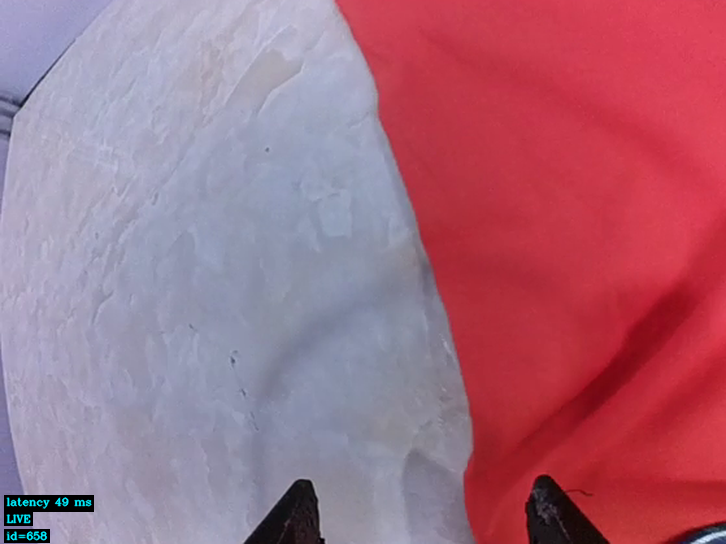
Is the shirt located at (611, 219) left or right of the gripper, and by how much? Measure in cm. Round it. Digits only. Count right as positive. +5
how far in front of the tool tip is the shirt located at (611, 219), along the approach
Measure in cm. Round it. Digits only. 5
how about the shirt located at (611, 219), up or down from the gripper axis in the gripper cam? up
